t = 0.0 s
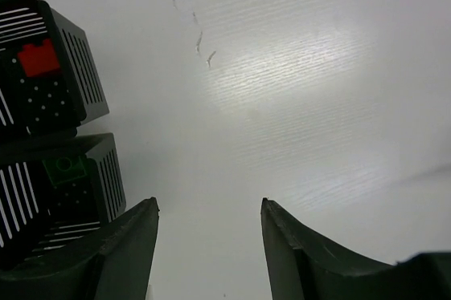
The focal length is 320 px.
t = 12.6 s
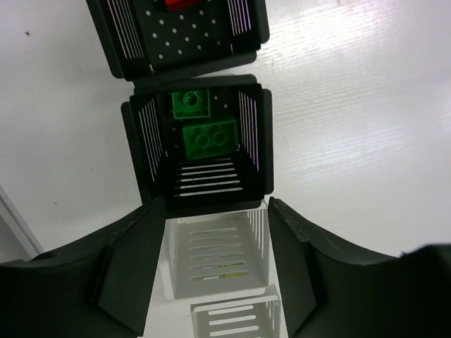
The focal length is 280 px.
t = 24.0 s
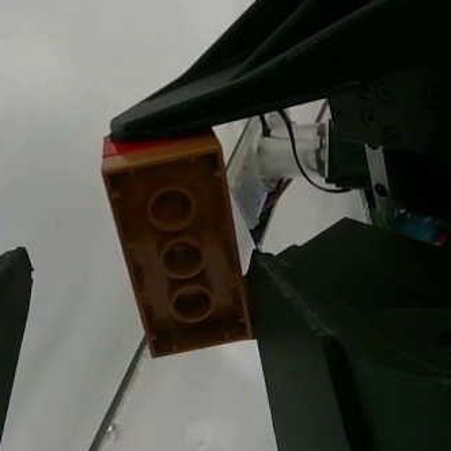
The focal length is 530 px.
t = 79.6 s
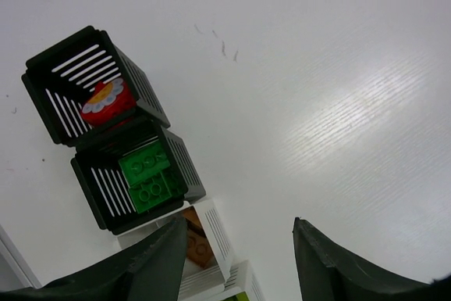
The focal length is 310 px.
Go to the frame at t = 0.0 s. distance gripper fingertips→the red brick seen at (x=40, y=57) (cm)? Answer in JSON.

{"answer_cm": 19.3}

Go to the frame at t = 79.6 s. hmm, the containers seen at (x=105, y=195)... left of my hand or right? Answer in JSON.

{"answer": "left"}

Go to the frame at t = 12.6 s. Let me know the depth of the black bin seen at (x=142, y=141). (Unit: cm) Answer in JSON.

{"answer_cm": 16.8}

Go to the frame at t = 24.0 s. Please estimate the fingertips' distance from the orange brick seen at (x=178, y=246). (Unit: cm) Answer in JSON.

{"answer_cm": 1.3}

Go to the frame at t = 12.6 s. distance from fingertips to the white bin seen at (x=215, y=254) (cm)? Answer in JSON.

{"answer_cm": 12.6}

